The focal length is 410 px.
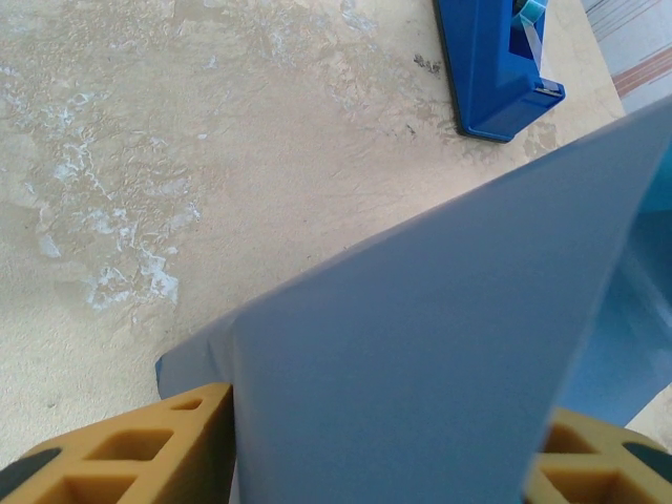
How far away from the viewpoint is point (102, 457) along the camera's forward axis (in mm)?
66

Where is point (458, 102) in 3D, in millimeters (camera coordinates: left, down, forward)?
(-107, -125, 346)

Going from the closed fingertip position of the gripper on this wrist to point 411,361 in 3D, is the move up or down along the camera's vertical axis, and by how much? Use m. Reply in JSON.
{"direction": "up", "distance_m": 0.018}

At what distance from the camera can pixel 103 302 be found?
0.198 metres

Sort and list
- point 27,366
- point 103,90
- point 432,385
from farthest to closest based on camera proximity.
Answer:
1. point 103,90
2. point 27,366
3. point 432,385

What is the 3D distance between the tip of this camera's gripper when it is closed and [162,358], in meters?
0.138

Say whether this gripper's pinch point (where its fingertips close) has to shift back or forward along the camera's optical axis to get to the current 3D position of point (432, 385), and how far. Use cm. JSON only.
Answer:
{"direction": "back", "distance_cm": 3.9}

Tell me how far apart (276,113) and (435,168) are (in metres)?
0.134

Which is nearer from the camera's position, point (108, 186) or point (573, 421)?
point (573, 421)

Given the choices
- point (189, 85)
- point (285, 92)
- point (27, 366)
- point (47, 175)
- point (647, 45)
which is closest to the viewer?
point (27, 366)

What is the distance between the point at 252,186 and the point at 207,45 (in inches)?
3.76

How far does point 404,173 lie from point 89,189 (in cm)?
20.7

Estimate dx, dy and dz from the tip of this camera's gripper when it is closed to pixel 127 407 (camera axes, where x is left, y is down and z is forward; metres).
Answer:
(0.098, 0.041, 0.098)

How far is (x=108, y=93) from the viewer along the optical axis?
0.221m

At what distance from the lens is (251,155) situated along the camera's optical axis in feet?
0.830

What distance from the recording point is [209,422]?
75mm

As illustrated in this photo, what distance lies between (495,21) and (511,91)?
0.060 m

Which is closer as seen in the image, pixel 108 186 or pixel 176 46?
pixel 108 186

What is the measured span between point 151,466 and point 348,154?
25.1 centimetres

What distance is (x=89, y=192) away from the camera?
20.6cm

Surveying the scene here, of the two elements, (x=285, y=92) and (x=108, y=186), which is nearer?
(x=108, y=186)

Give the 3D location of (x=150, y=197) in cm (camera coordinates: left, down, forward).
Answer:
(9.7, -2.8, 21.9)

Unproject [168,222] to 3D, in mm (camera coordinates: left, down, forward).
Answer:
(88, -15, 221)

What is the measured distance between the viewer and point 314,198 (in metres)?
0.267

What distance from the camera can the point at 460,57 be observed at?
0.344 m

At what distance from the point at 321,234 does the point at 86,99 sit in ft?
0.493

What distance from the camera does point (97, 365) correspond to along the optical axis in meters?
0.190
